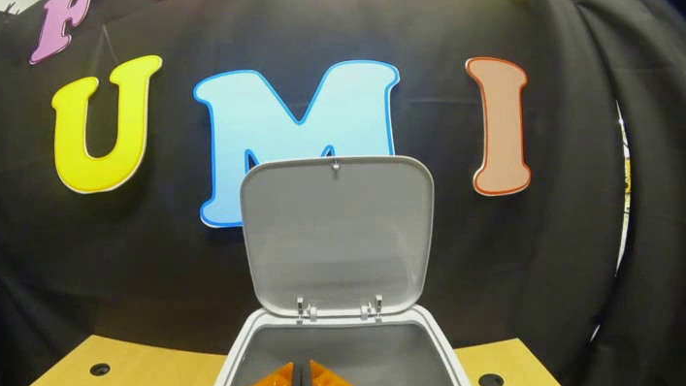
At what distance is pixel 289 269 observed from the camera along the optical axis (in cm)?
30.9

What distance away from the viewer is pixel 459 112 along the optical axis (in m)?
0.52

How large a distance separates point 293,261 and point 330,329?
0.328ft

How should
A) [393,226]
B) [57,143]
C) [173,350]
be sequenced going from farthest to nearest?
1. [173,350]
2. [57,143]
3. [393,226]

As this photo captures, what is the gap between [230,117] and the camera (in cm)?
48.4

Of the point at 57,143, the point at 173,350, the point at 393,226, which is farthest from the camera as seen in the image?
the point at 173,350

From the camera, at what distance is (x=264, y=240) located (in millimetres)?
298

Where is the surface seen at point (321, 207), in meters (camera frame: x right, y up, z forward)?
(-0.019, -0.014, 0.292)

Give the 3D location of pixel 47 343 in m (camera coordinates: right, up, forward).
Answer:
(-0.780, -0.410, 0.468)

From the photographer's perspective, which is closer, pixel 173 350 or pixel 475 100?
pixel 475 100

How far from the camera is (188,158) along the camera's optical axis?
50.7 cm

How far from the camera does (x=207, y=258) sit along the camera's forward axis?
54.1cm

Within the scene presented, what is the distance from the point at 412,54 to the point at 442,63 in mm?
55

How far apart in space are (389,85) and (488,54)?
234mm

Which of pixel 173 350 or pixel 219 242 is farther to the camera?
pixel 173 350

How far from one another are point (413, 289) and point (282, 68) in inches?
16.92

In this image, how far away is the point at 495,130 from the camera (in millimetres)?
532

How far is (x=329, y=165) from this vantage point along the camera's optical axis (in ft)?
0.93

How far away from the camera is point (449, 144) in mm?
529

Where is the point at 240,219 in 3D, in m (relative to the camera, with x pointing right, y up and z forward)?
(-0.164, -0.045, 0.494)

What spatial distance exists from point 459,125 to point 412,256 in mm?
327

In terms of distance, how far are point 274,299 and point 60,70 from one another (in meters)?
0.77

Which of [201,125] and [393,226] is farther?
[201,125]
